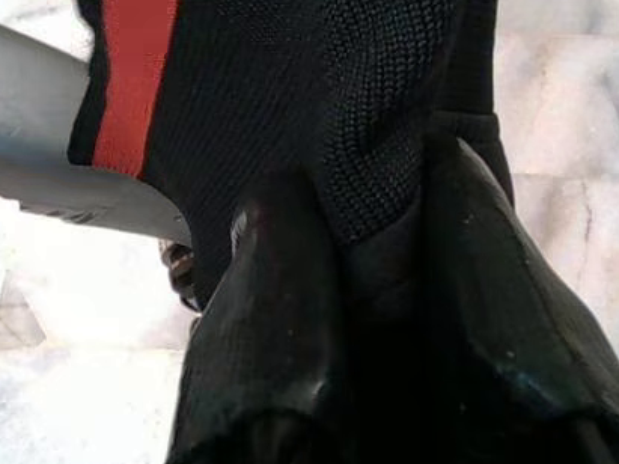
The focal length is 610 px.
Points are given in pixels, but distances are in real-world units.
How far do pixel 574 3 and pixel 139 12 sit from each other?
3.580 ft

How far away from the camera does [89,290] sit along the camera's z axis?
1008 mm

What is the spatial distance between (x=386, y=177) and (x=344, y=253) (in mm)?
10

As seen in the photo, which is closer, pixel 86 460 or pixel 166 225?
pixel 166 225

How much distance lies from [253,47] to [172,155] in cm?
4.0

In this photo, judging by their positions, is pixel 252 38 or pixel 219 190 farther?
pixel 219 190

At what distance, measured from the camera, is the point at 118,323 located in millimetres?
978

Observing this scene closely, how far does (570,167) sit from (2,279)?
0.95m

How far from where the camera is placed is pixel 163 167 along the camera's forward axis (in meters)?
0.14

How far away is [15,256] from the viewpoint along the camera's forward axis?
1.05 metres

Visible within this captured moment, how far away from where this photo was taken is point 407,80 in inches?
2.70

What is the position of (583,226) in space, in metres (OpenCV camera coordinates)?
(0.403, -0.008, 0.893)

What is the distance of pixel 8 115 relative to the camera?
0.29 meters

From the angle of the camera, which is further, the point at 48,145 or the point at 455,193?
the point at 48,145

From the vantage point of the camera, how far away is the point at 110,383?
3.089 feet

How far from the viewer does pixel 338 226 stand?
2.81 inches

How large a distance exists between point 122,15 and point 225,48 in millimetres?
26

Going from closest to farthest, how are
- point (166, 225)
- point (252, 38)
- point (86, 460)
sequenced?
point (252, 38) < point (166, 225) < point (86, 460)

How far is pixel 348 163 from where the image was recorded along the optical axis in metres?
0.07

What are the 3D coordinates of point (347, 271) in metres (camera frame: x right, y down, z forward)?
(0.004, 0.005, 0.070)

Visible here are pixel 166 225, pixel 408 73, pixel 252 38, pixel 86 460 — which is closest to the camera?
pixel 408 73

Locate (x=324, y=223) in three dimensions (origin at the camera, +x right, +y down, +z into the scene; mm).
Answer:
(2, -1, 72)

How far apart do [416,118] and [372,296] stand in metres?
0.02
